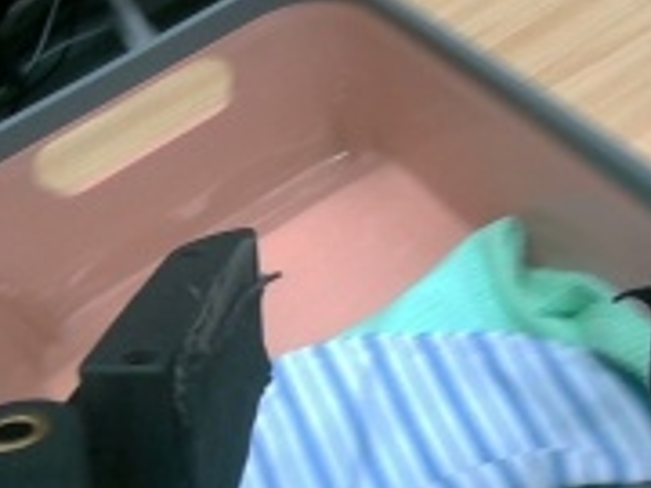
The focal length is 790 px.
I want to know how far the point at x=645, y=240 is from the camera. Report lengths in cm. Approximately 20.7 cm
How far away from the viewer does the point at x=164, y=200 sit? Report lengths in cm. Approximately 33.5 cm
Compare the depth of the point at x=92, y=272 and the point at x=457, y=280. Which is farther? The point at x=92, y=272
I wonder if the point at x=160, y=5 is further away from the camera than the point at x=171, y=211. Return a boolean. True
